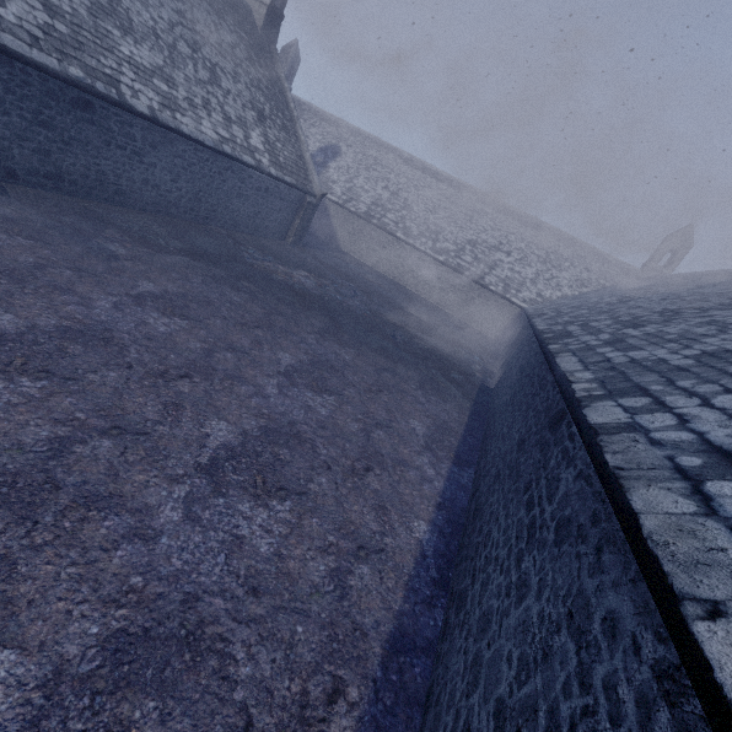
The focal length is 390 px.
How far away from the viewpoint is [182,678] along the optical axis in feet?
9.84

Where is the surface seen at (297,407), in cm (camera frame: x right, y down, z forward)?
(-125, 74, 716)

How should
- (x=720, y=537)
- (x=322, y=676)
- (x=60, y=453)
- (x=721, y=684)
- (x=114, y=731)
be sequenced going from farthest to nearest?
(x=60, y=453) > (x=322, y=676) > (x=114, y=731) > (x=720, y=537) > (x=721, y=684)

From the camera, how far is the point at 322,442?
656 cm

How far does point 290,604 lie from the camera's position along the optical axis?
3905 mm

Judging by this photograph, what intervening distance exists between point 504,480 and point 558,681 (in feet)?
12.1

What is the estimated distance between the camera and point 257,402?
6.66 m

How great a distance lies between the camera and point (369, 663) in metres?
3.79

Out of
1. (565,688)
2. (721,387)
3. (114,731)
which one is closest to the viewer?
(565,688)

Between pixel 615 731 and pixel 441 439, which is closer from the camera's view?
pixel 615 731

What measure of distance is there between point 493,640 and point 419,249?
2732 centimetres

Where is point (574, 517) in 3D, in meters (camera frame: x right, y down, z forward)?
(1.69, 1.23, 3.23)

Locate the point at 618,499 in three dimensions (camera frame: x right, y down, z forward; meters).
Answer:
(1.55, 0.82, 2.45)

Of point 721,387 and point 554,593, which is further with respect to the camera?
point 721,387

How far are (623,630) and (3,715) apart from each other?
3633 millimetres

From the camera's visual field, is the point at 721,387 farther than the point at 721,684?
Yes

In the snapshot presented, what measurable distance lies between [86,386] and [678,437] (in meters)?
6.32

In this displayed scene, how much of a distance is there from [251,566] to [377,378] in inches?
262

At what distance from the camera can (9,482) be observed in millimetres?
3592

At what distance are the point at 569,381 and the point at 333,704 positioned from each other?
14.2ft

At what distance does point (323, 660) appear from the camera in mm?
3614

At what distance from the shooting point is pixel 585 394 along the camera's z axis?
444cm

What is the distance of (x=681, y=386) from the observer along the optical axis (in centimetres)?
406
